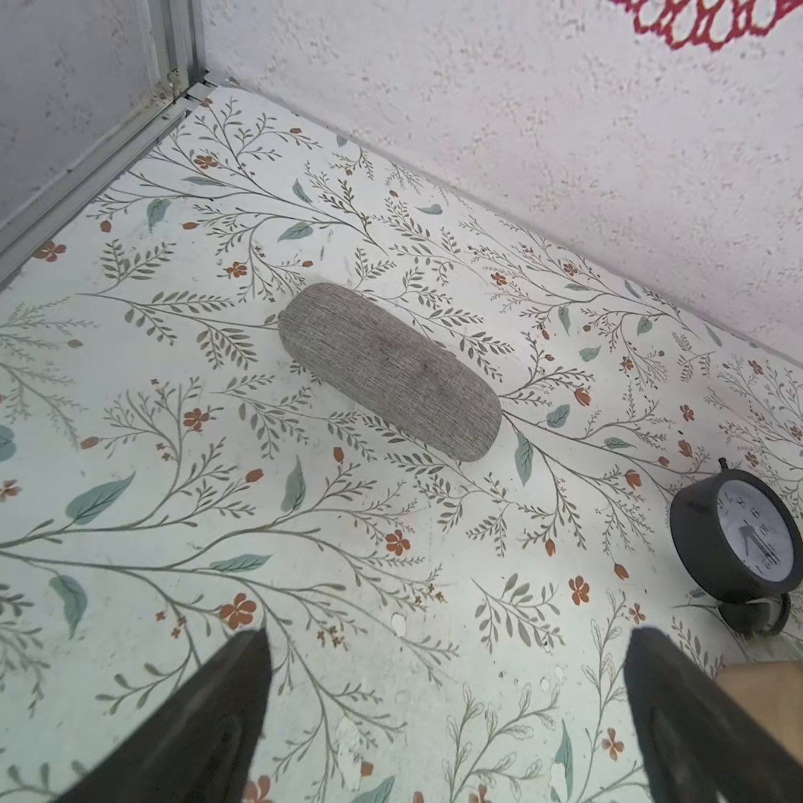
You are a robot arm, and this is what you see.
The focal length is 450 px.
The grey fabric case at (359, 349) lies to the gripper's left.
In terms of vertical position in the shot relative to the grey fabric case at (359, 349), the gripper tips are further down.
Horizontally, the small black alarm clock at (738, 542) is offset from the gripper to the right.
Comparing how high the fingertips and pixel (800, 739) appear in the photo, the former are higher.
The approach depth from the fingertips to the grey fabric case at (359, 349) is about 20.3 cm.
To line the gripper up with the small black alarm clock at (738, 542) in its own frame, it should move 19.3 cm to the right and 13.5 cm down.
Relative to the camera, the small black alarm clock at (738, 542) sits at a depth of 31.0 cm.
